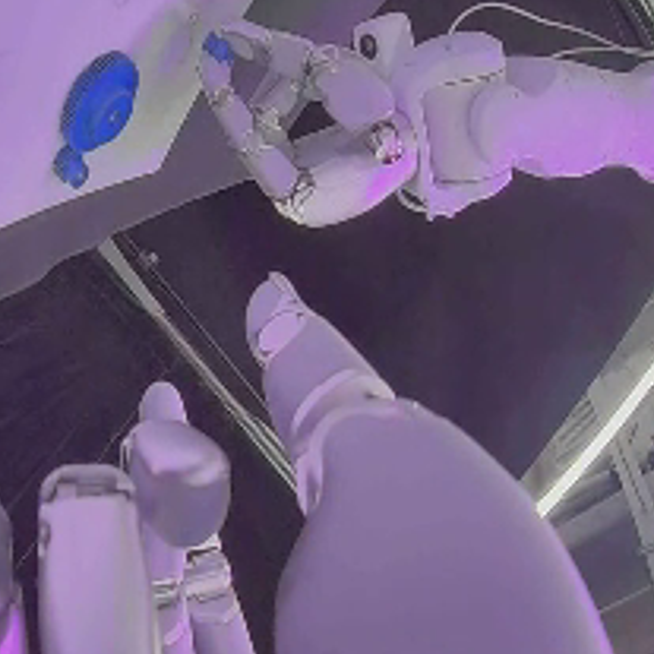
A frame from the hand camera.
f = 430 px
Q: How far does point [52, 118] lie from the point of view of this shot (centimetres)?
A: Its depth is about 23.6 centimetres.
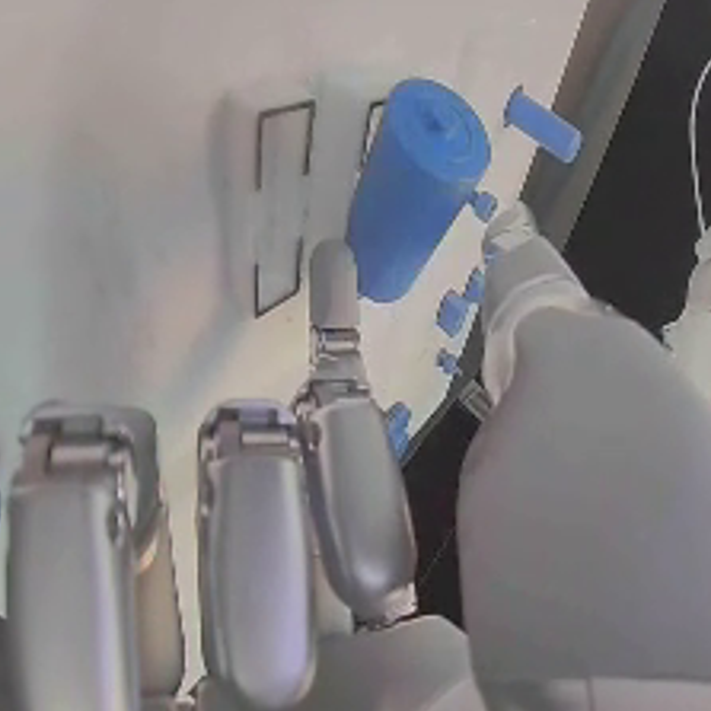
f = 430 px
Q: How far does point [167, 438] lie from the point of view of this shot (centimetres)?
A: Its depth is about 14.7 centimetres.
